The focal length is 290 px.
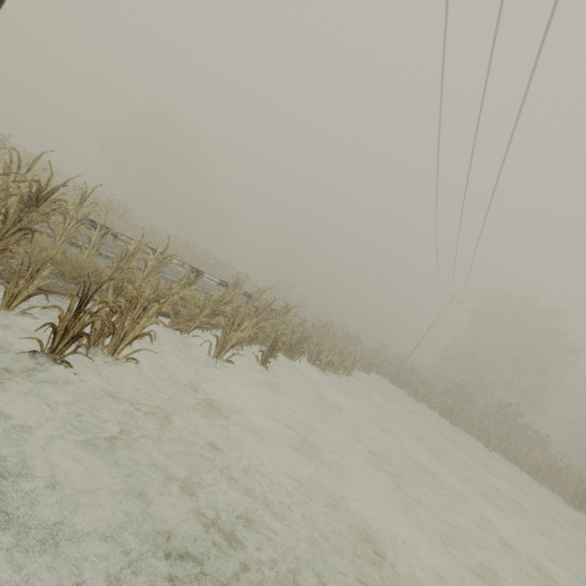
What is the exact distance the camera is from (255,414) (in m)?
6.71

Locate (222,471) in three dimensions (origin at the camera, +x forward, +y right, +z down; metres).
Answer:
(4.28, -1.02, 2.60)

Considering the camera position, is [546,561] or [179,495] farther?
[546,561]

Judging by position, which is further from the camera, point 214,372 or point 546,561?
point 546,561

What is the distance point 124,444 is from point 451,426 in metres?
22.5

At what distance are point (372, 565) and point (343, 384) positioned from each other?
12159mm

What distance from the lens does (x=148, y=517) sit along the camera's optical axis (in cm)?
297

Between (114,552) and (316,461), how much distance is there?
4398 mm

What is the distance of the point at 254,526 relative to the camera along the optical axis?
3629 millimetres

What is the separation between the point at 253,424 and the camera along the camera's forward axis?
619 centimetres

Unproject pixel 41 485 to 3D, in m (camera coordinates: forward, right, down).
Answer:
(2.68, -2.30, 1.76)

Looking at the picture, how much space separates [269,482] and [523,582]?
20.2 feet

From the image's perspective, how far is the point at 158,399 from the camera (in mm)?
5082

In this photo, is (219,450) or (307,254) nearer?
(219,450)

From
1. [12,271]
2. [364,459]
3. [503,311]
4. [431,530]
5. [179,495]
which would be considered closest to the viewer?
[179,495]

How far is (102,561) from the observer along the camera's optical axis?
2.40 m

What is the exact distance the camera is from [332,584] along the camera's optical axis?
3471 millimetres

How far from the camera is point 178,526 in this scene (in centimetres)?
306

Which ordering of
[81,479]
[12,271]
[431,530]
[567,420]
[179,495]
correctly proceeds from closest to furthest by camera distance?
[81,479], [179,495], [12,271], [431,530], [567,420]

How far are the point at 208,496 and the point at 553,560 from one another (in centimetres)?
1075
